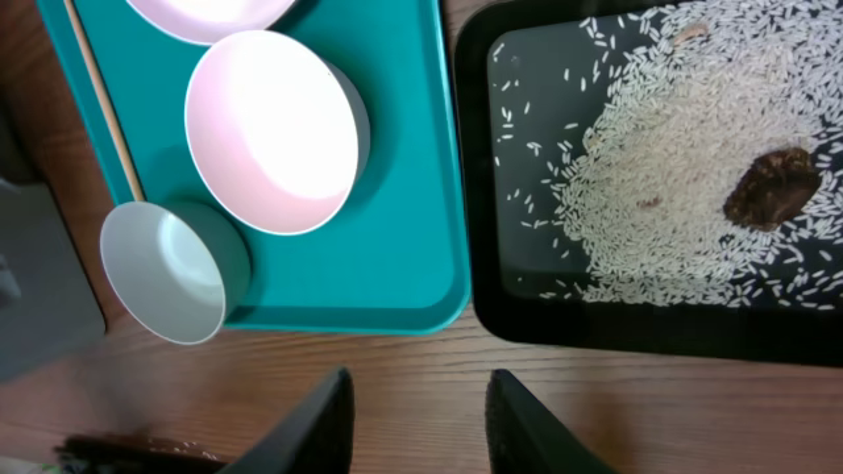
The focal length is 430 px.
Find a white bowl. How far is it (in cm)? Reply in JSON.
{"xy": [277, 119], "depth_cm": 29.1}
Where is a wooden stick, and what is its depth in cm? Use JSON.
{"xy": [95, 74], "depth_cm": 33.7}
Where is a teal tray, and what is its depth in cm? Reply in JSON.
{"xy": [366, 275], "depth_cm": 32.4}
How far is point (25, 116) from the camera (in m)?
0.384
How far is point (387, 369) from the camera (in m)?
0.354
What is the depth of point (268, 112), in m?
0.290
